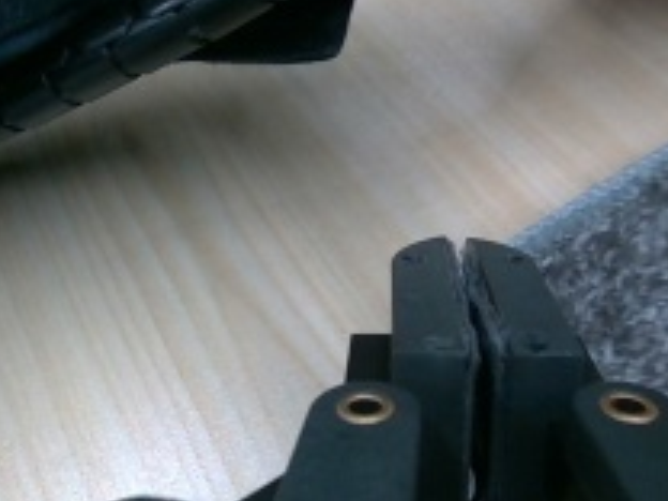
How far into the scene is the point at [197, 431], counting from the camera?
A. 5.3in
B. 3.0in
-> A. 5.3in
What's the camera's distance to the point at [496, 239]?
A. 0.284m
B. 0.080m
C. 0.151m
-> C. 0.151m
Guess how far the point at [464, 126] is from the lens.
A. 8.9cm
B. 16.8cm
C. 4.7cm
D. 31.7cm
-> B. 16.8cm
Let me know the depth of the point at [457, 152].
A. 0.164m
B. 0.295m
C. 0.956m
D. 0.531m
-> A. 0.164m
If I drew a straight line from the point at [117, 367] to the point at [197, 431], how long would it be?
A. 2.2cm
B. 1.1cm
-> A. 2.2cm
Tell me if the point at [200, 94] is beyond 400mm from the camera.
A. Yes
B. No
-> B. No
